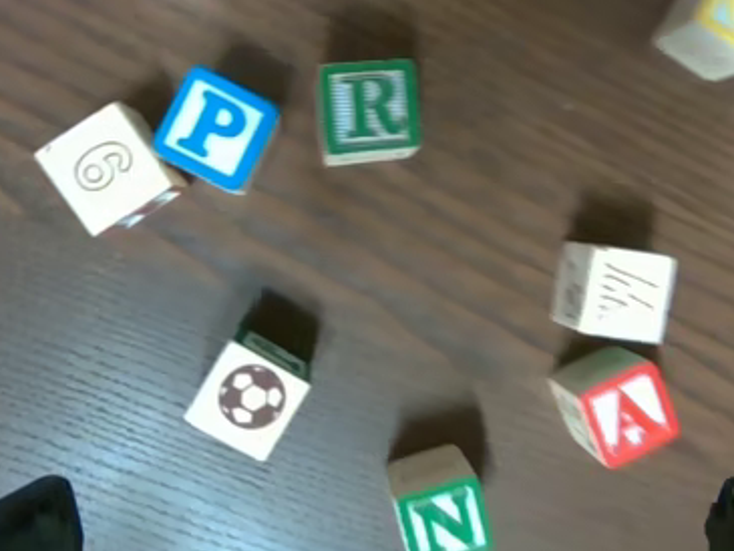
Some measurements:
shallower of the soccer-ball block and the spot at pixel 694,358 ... the soccer-ball block
